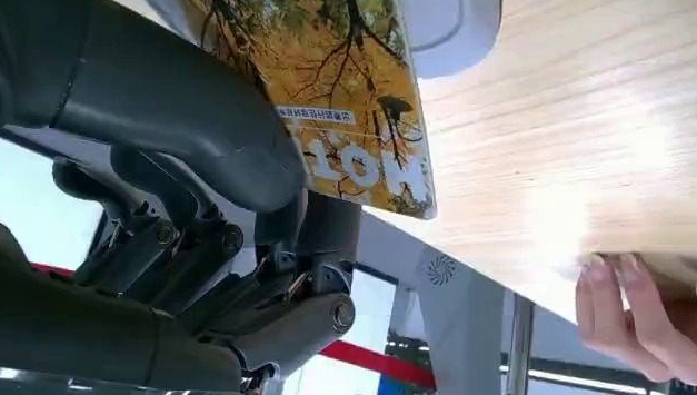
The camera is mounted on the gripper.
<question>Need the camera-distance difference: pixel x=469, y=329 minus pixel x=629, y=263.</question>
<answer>approximately 97.7 cm</answer>
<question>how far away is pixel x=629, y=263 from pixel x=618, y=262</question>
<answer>approximately 0.9 cm</answer>
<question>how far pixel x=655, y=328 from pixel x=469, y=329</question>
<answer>approximately 102.9 cm</answer>
